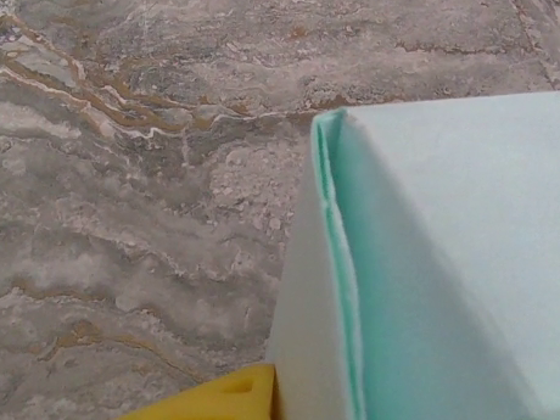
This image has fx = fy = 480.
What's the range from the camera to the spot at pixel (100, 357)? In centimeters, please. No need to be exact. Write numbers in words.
thirteen centimetres
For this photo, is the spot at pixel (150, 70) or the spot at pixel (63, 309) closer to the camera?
the spot at pixel (63, 309)
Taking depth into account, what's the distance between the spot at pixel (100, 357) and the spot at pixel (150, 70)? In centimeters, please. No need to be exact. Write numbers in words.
ten centimetres
